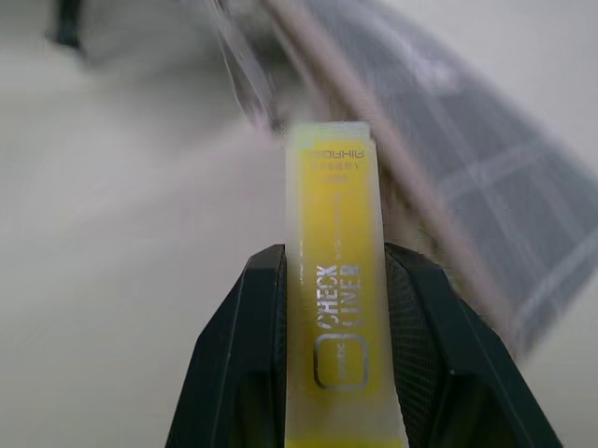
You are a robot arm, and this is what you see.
- Say how far the spot at pixel 301,225 is from the highlighter near 336,307.
Options: 1 cm | 2 cm
- 2 cm
- Which is farther out, the spot at pixel 301,225 or the spot at pixel 431,374?
Options: the spot at pixel 431,374 | the spot at pixel 301,225
- the spot at pixel 301,225
- What depth would a depth sensor at the camera report for the highlighter near 336,307?
Options: 4 cm | 8 cm
- 8 cm
- am i right that the spot at pixel 338,213 is further from camera than the spot at pixel 435,329
Options: Yes | No
- Yes
- Camera-to-spot at pixel 396,264 range?
Options: 5 cm | 8 cm
- 8 cm
